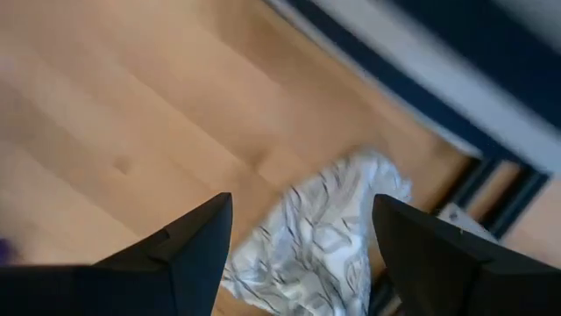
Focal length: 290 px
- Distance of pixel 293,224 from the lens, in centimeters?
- 31.1 centimeters
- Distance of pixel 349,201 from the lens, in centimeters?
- 30.7 centimeters
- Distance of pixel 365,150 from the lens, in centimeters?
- 33.0 centimeters
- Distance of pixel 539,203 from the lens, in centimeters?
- 32.3 centimeters
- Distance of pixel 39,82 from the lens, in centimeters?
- 32.9 centimeters
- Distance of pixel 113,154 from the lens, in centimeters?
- 33.3 centimeters
